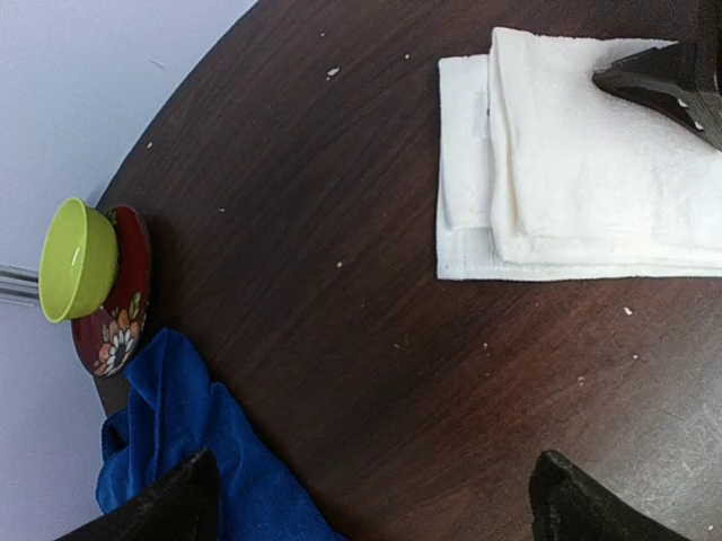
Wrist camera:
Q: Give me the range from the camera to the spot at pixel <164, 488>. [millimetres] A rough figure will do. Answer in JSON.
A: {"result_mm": 68}
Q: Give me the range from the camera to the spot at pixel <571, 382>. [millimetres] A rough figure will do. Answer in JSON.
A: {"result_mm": 155}
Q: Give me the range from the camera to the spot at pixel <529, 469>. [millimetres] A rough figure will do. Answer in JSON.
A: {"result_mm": 155}
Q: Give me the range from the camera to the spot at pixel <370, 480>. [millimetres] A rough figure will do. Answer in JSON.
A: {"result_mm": 184}
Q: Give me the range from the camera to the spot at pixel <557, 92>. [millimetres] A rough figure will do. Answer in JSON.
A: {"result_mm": 162}
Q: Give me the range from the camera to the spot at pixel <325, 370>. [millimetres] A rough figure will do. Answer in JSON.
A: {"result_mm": 205}
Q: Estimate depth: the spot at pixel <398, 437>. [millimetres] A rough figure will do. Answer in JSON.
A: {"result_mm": 183}
